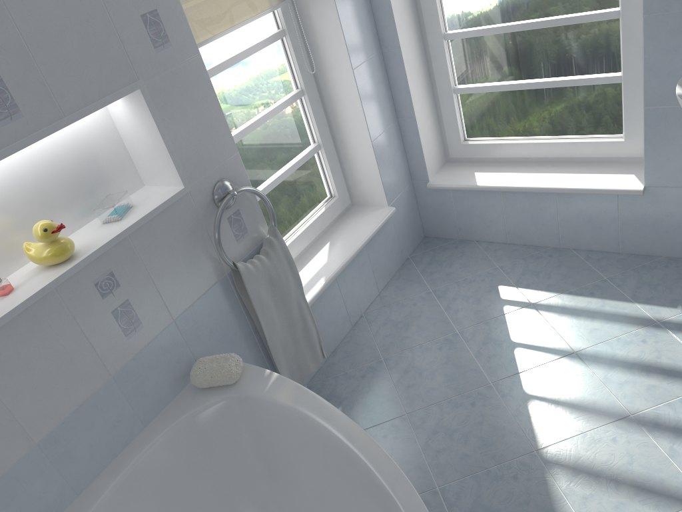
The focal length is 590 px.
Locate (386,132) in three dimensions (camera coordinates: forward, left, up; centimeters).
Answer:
(275, -21, 58)

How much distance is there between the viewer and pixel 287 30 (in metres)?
2.42

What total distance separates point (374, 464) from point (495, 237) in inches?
67.4

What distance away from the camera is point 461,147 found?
2948 millimetres

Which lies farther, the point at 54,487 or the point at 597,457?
the point at 597,457

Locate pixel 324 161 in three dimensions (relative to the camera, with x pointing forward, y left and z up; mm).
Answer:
(2719, 78, 434)

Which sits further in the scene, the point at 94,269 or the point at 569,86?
the point at 569,86

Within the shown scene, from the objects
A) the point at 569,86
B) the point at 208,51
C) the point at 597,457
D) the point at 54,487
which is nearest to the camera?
the point at 54,487

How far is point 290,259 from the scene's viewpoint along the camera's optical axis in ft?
7.07

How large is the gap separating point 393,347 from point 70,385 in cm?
130

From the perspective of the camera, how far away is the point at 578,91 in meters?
2.51

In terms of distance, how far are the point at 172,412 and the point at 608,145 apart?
2.06m

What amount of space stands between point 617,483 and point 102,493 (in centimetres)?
146

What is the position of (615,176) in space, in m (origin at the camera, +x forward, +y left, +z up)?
(2.50, -1.16, 0.34)

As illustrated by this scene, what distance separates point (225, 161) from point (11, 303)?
0.79 metres

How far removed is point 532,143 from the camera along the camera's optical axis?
108 inches

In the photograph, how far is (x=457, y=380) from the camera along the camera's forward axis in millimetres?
2229

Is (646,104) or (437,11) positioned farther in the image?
(437,11)

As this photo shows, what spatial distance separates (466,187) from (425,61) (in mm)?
621

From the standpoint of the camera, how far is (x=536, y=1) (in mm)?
2390

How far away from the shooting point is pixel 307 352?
2.29 metres

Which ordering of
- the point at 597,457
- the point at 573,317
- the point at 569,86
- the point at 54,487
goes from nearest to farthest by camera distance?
the point at 54,487, the point at 597,457, the point at 573,317, the point at 569,86

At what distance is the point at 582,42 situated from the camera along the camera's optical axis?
2387 mm
